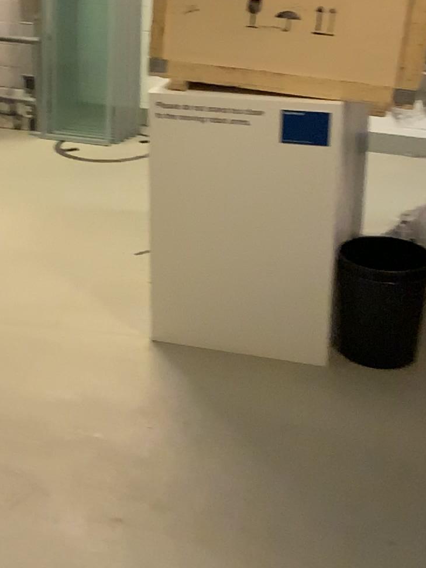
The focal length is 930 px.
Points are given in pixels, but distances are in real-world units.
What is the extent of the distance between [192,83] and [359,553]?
1.42 meters

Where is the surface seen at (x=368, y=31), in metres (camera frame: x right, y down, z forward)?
(0.45, -0.73, 2.68)

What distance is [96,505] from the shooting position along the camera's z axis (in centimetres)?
243

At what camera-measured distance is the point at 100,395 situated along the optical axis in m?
2.90

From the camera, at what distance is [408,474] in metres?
2.58

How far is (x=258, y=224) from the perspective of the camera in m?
2.96

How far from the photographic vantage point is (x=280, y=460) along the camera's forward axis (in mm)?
2624

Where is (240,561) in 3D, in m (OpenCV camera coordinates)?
(0.06, 0.64, 2.26)

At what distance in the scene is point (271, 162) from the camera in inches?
113

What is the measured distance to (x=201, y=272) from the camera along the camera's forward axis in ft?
10.1

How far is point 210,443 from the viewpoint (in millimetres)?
2686

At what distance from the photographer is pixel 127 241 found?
4.01 metres

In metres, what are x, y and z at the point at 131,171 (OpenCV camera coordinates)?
(-0.43, -0.59, 4.91)
